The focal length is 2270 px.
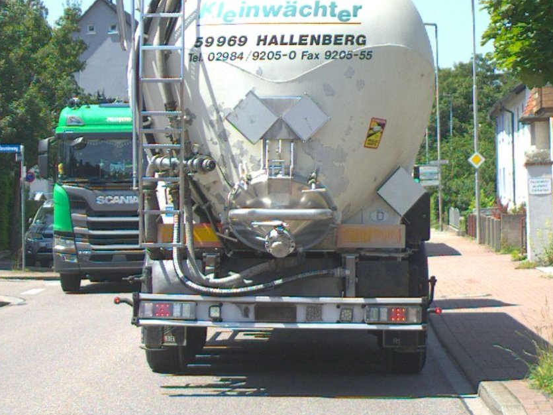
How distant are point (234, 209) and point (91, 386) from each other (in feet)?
7.36

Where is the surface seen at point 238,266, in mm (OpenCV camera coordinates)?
(-302, 474, 18228)

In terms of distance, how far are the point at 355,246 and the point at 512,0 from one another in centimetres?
236

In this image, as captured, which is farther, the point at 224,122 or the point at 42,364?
the point at 42,364

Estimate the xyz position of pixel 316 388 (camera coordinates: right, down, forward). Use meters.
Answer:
(0.34, 1.51, 19.08)

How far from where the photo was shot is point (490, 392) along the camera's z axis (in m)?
18.8

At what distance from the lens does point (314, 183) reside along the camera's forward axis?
17.5 metres

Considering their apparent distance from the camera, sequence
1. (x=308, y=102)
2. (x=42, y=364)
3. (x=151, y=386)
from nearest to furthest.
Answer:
(x=308, y=102) < (x=151, y=386) < (x=42, y=364)

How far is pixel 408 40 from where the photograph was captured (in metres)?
17.7

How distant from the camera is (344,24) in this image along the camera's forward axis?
1759cm

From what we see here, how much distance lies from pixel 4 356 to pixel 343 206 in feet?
22.6

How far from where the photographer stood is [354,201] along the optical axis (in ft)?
58.5

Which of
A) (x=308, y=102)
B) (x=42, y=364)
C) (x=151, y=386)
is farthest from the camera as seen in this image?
(x=42, y=364)

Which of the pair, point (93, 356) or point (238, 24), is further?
point (93, 356)

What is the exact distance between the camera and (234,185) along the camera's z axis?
1780 centimetres

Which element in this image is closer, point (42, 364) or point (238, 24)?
point (238, 24)

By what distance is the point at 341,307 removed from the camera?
689 inches

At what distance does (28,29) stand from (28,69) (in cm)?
687

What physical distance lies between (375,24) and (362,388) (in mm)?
3245

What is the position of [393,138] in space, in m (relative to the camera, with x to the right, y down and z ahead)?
(0.92, -0.53, 17.85)

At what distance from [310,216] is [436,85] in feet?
5.31

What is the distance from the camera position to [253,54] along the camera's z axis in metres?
17.6

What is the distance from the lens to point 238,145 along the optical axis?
17707mm
